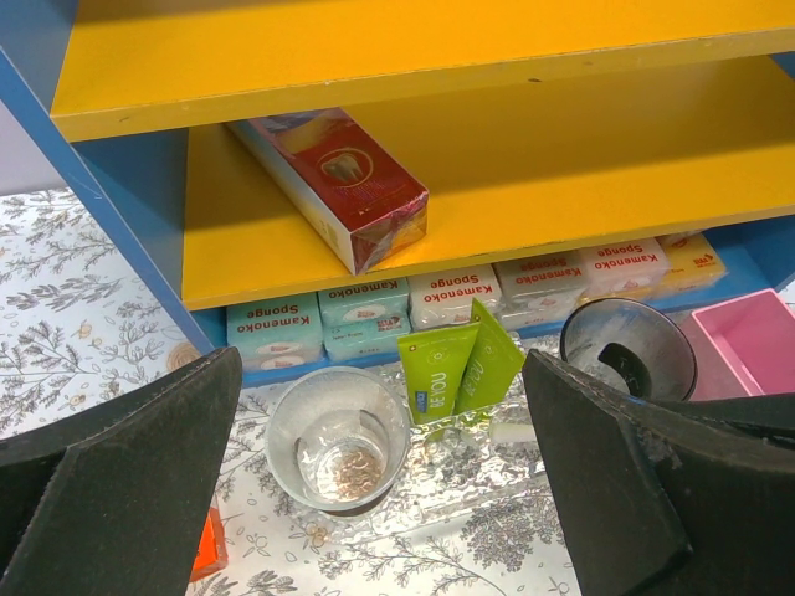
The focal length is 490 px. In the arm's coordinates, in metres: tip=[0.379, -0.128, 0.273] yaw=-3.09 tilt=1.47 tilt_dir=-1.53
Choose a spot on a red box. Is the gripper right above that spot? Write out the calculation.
Red box: at (354, 193)
Where the gripper would land: (381, 485)
Gap right in the image: about -0.017 m
Gap up in the image: about 0.139 m
Image right, in the arm's axes = (cos(yaw), sin(yaw)) = (cos(-3.09), sin(-3.09)) = (-0.999, -0.052)
Image up, in the arm's axes = (-sin(yaw), cos(yaw)) = (0.052, -0.999)
Move = gap right * image right + gap up * image up = -0.017 * (-0.999, -0.052) + 0.139 * (0.052, -0.999) = (0.024, -0.138) m
Target = tip + move = (0.379, -0.128) + (0.024, -0.138) = (0.403, -0.266) m
Distance to move = sqrt(0.024^2 + (-0.138)^2) = 0.140 m
Lined up (within 0.02 m)? 0.140 >= 0.02, so no
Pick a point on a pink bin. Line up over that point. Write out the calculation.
Pink bin: at (740, 338)
Where the gripper would land: (381, 485)
Gap right in the image: about 0.303 m
Gap up in the image: about 0.136 m
Image right, in the arm's axes = (cos(yaw), sin(yaw)) = (cos(-3.09), sin(-3.09)) = (-0.999, -0.052)
Image up, in the arm's axes = (-sin(yaw), cos(yaw)) = (0.052, -0.999)
Move = gap right * image right + gap up * image up = 0.303 * (-0.999, -0.052) + 0.136 * (0.052, -0.999) = (-0.296, -0.152) m
Target = tip + move = (0.379, -0.128) + (-0.296, -0.152) = (0.083, -0.280) m
Distance to move = sqrt((-0.296)^2 + (-0.152)^2) = 0.333 m
Already lined up (within 0.02 m)? 0.333 >= 0.02, so no
